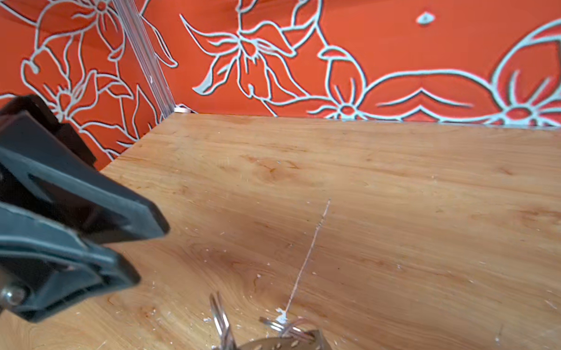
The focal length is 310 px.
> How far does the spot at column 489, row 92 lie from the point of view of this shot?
Roughly 50.7 cm.
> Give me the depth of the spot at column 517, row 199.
About 38.8 cm from the camera.
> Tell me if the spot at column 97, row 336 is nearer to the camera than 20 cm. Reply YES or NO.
NO
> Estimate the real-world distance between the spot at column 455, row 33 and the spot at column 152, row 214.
They're about 50.6 cm apart.
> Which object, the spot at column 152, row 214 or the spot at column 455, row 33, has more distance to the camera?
The spot at column 455, row 33 is the farther one.
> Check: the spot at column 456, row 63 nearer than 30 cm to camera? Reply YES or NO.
NO
